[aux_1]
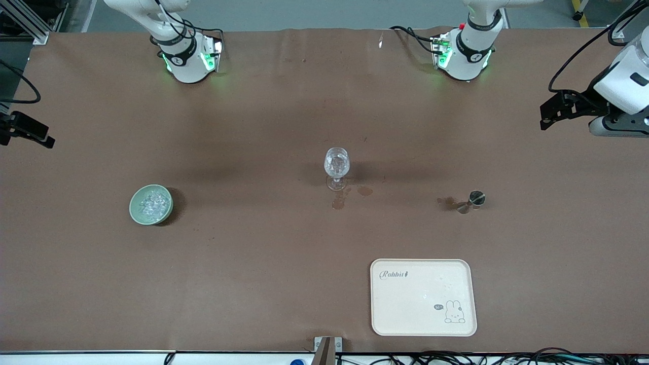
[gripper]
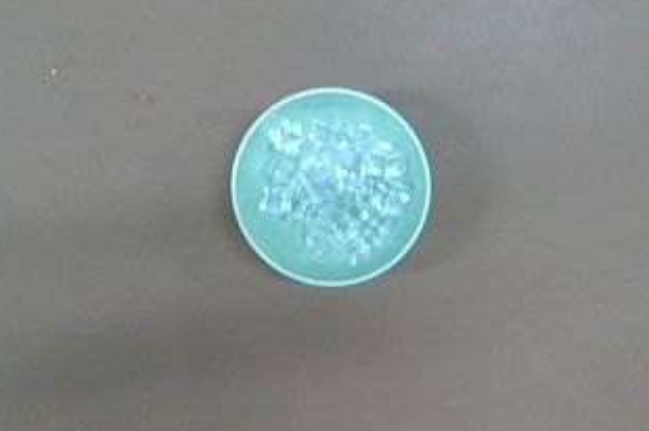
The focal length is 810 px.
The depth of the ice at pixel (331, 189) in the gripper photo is 22.5 inches.
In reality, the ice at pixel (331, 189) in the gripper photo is 4.4 inches wide.
